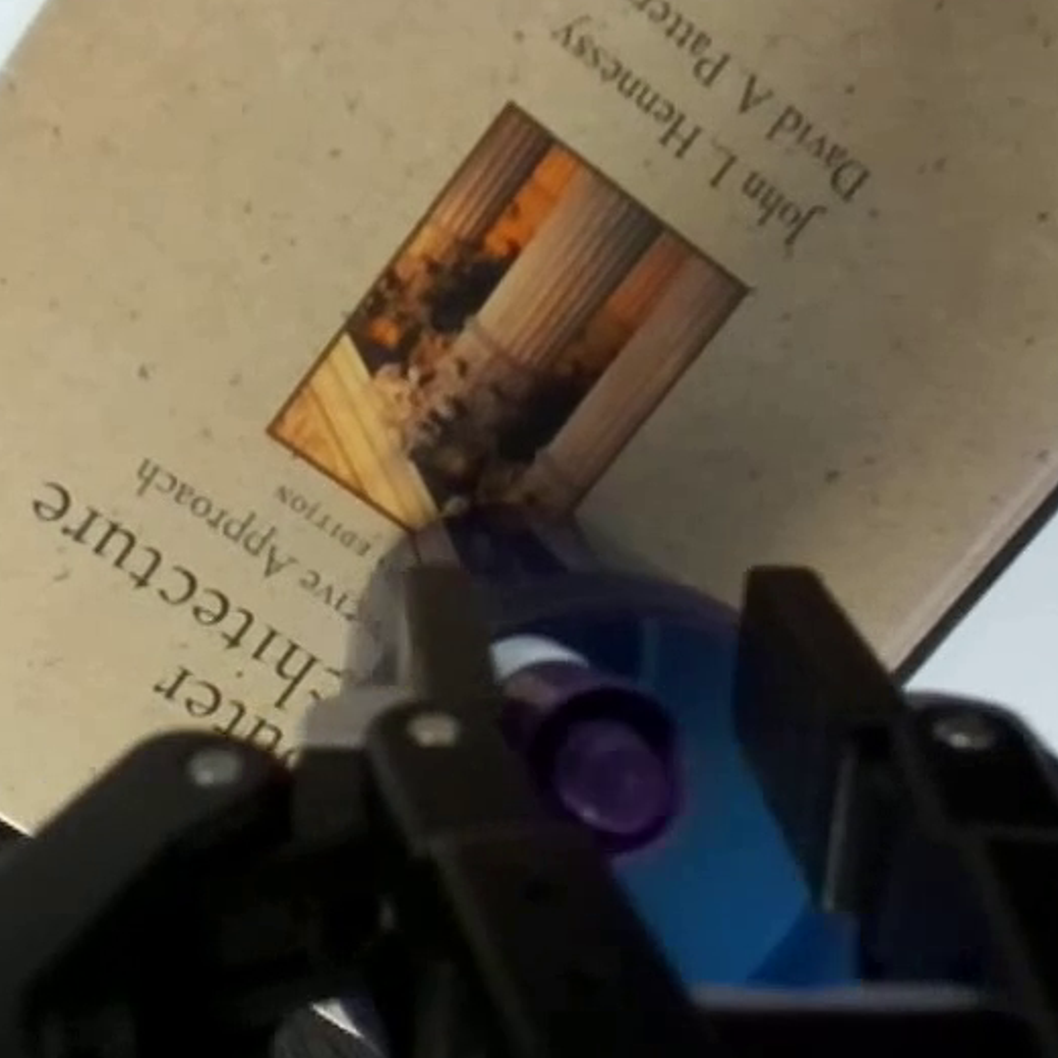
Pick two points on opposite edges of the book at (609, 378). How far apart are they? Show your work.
Real span ≈ 18.8 cm
Opposite edges: (48, 2), (950, 608)
Span in the image = √((950 − 48)² + (608 − 2)²) = 1087 px
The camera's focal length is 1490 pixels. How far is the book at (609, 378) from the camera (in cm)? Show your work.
Distance from the camera = focal length × real span ÷ span in the image = 1490 × 18.8 ÷ 1087 = 25.8 cm
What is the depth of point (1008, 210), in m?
0.252
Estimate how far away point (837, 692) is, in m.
0.139
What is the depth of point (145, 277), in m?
0.247
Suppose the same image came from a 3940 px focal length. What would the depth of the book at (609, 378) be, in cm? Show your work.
Distance from the camera = focal length × real span ÷ span in the image = 3940 × 18.8 ÷ 1087 = 68.1 cm
